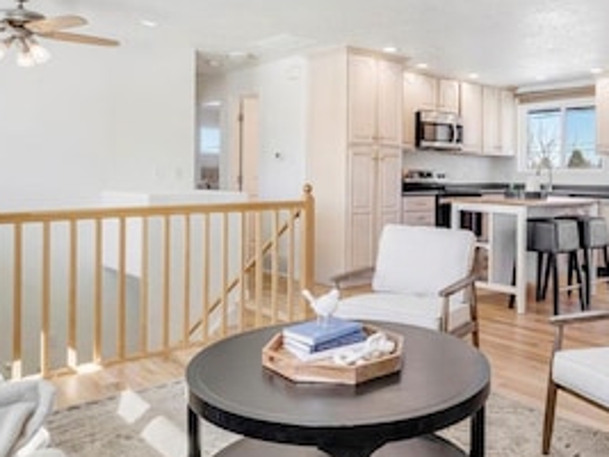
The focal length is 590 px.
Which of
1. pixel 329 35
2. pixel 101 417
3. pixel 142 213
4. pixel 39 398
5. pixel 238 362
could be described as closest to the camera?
pixel 39 398

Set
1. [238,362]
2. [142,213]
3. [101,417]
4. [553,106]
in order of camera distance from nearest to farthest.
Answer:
[238,362]
[101,417]
[142,213]
[553,106]

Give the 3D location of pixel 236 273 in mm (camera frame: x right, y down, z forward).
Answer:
(-562, 361, 5446)

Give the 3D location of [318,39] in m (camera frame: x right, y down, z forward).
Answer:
(0.15, -1.73, 5.26)

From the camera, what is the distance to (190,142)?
609 centimetres

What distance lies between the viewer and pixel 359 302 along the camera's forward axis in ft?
10.4

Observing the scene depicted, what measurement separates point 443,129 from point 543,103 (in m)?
1.90

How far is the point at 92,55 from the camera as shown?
17.9 ft

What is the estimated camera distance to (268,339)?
7.56 feet

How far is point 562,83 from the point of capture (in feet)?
22.7

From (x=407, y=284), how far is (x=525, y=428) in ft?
3.23

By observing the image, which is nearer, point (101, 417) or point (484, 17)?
point (101, 417)

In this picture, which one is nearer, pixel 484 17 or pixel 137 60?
pixel 484 17

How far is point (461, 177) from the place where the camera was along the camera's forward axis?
751cm

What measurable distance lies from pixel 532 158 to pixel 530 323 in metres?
3.90

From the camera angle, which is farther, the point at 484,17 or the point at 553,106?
the point at 553,106

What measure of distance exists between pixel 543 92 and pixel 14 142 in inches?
234

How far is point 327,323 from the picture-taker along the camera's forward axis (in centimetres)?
206

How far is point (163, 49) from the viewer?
18.9 feet

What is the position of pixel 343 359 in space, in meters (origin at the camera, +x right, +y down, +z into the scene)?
(0.13, 0.39, 1.88)

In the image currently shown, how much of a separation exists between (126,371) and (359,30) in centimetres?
310

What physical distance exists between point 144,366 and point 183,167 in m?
2.86

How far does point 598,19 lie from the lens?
4050 millimetres
